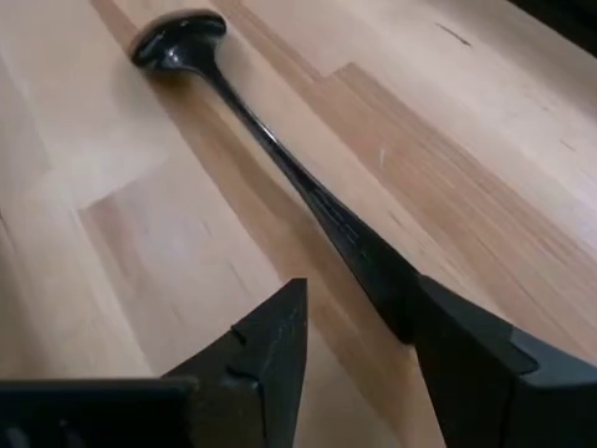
- please estimate depth for the point at (132, 248)
Tell me briefly.
- I'd estimate 123 mm.
- How far off is the spoon at (256, 125) from whoever took this picture? Tell me briefly.
- I'd estimate 133 mm.
- What depth would a depth sensor at the camera report for the point at (496, 153)? Tell me briefly.
- I'd estimate 121 mm.
- Work out how far the point at (480, 136) is from the camera's viewpoint. Tell me briefly.
- It's 124 mm away.
